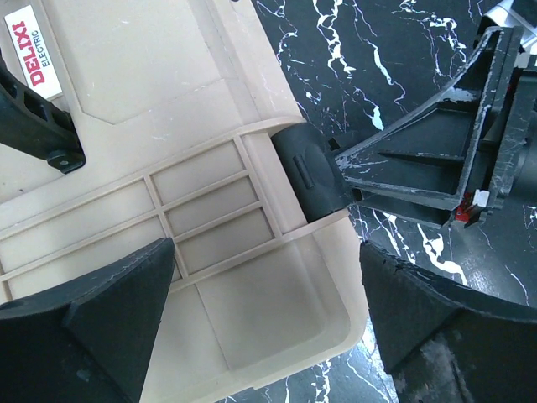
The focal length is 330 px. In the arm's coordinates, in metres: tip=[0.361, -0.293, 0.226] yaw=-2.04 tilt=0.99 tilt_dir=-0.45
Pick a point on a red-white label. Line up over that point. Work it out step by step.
Red-white label: pixel (34, 58)
Going straight down, the gripper lands at: (265, 246)
Gap right in the image ≈ -0.137 m
Gap up in the image ≈ 0.107 m
Image right, in the arm's axes = (cos(yaw), sin(yaw)) = (cos(-2.04), sin(-2.04)) = (-0.452, -0.892)
Image up, in the arm's axes = (-sin(yaw), cos(yaw)) = (0.892, -0.452)
Move = gap right × image right + gap up × image up = -0.137 × (-0.452, -0.892) + 0.107 × (0.892, -0.452) = (0.157, 0.074) m
Target = tip + move = (0.361, -0.293) + (0.157, 0.074) = (0.518, -0.219) m
Distance to move = √(0.157² + 0.074²) = 0.174 m
Already lined up (within 0.02 m)? 0.174 ≥ 0.02, so no
